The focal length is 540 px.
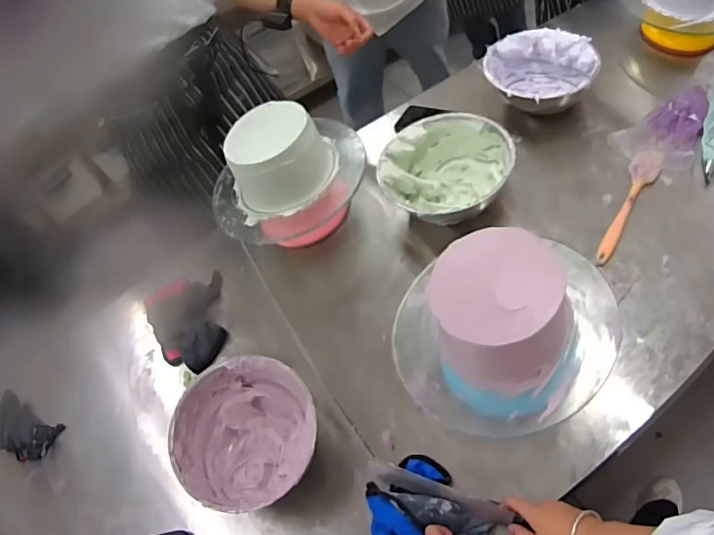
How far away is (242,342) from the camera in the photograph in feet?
2.940

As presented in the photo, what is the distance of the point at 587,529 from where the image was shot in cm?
50.2

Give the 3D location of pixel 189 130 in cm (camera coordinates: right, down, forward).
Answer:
(-36.4, -28.0, 108.9)

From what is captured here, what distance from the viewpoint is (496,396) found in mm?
621

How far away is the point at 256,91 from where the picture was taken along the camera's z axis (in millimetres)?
1216

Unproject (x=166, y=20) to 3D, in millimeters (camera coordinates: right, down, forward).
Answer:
(-392, -466, 938)

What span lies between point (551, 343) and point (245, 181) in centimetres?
55.2

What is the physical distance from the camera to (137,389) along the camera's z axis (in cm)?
91.4

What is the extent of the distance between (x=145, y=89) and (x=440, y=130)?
60.8 centimetres

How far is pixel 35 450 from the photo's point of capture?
860 millimetres

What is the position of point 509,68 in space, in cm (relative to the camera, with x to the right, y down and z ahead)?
(31.4, -41.2, 103.4)

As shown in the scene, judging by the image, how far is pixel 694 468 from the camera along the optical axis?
121.9 centimetres

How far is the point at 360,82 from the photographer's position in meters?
1.795

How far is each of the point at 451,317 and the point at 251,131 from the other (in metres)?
0.489

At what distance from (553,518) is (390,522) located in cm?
19.6

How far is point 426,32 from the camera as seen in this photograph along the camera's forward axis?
1643 millimetres
